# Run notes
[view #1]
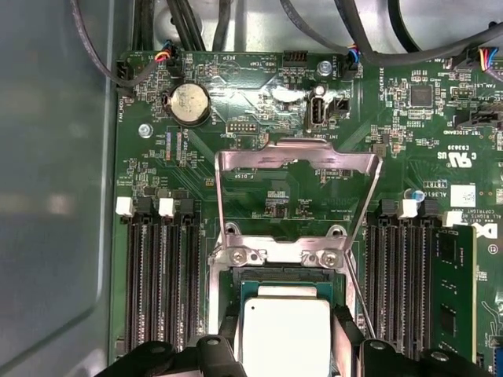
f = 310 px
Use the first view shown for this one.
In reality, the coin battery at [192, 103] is 1 inch wide.
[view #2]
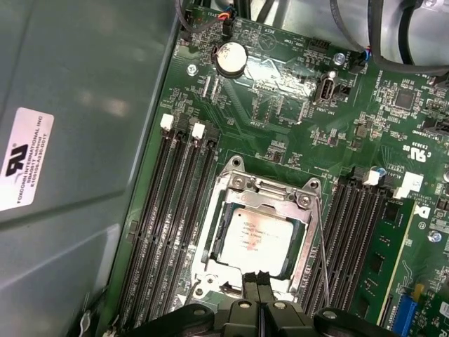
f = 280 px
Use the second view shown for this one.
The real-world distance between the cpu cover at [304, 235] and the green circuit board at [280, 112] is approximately 3 inches.
